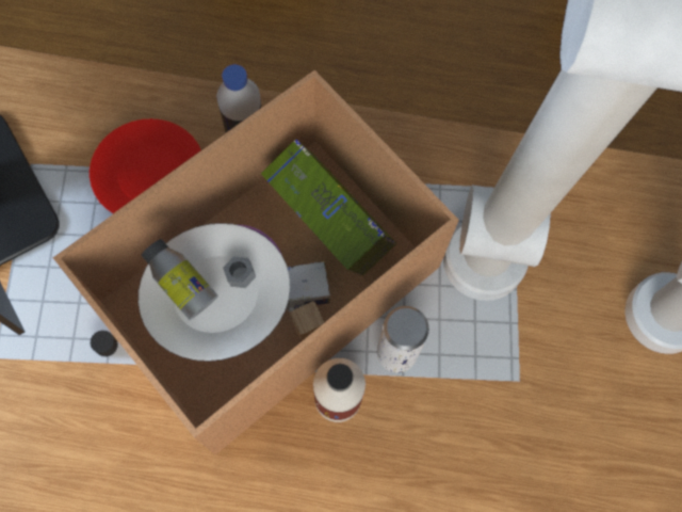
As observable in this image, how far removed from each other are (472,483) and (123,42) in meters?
1.60

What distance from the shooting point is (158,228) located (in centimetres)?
101.2

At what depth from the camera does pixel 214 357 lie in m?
0.90

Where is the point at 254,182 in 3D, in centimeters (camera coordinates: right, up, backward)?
(-12.0, 10.1, -110.8)

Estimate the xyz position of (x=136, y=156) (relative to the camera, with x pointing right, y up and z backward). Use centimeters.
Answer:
(-28.5, 13.9, -112.9)

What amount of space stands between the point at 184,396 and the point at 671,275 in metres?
0.65

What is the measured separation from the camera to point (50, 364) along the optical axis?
1.03 metres

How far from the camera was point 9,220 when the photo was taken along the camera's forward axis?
3.564 ft

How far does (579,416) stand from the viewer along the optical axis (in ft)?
3.35

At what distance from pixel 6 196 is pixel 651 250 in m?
0.89

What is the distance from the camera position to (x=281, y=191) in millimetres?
1023

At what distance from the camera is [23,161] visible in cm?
111.6

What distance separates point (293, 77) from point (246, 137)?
1161mm

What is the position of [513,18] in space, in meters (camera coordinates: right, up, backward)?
(0.470, 0.648, -2.178)

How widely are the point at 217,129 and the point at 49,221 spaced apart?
0.26 meters

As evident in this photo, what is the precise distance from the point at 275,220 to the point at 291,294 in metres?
0.13

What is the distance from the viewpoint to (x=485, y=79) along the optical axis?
2.11 meters

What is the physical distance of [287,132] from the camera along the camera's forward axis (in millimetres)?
1057
